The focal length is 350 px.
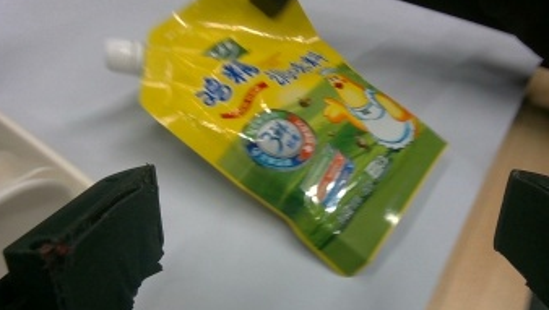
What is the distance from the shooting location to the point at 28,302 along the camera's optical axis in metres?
0.06

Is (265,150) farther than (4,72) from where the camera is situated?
No

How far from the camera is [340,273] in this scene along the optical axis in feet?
0.58

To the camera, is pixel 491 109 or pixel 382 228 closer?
pixel 382 228

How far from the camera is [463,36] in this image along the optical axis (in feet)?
1.40

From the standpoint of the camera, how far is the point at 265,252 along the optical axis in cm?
18.4

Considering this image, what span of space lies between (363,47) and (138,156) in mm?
261

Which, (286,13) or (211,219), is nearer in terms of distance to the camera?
(211,219)

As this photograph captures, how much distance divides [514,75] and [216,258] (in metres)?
0.36

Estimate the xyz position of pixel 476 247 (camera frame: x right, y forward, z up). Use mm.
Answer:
(127, 210, -58)

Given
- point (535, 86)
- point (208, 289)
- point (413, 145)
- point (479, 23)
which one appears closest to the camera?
point (208, 289)

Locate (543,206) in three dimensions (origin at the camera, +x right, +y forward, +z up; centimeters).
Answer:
(5.9, 7.2, -1.1)

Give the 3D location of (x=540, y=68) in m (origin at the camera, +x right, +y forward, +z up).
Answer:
(0.312, 0.397, 0.101)

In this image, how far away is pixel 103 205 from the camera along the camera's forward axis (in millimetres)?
67

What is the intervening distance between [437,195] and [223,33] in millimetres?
183

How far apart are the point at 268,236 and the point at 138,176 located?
12.2cm

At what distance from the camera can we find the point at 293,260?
182mm

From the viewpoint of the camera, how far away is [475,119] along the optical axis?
293 millimetres

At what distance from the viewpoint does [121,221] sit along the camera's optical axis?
2.77 inches

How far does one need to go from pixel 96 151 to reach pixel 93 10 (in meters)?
0.24

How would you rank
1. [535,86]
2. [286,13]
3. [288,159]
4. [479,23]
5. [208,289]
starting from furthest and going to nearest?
1. [479,23]
2. [535,86]
3. [286,13]
4. [288,159]
5. [208,289]

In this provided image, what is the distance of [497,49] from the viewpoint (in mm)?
405

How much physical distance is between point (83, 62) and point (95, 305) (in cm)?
30.2
